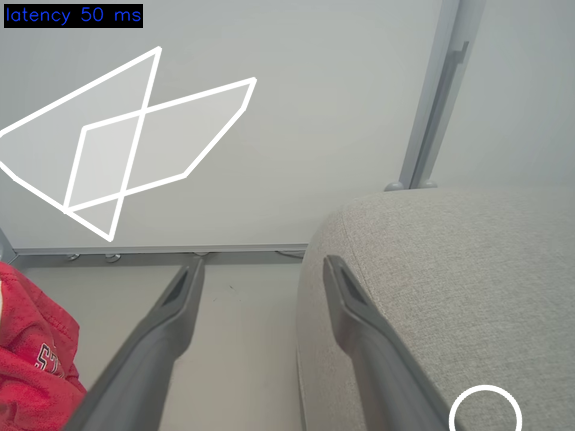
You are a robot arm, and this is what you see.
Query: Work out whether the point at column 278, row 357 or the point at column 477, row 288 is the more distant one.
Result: The point at column 278, row 357.
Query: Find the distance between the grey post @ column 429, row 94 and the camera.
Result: Approx. 60.4 cm.
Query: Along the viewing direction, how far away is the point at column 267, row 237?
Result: Approx. 73.5 cm.
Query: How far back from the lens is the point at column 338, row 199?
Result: Approx. 69.8 cm.
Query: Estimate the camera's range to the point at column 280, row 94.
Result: Approx. 57.0 cm.
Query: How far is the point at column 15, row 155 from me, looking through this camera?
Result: Approx. 56.2 cm.
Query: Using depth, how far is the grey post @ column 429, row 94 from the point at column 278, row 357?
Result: Approx. 58.7 cm.
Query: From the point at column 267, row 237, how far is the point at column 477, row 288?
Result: Approx. 54.4 cm.
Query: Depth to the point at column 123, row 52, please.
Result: Approx. 50.1 cm.
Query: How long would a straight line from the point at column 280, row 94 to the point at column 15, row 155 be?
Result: Approx. 56.0 cm.
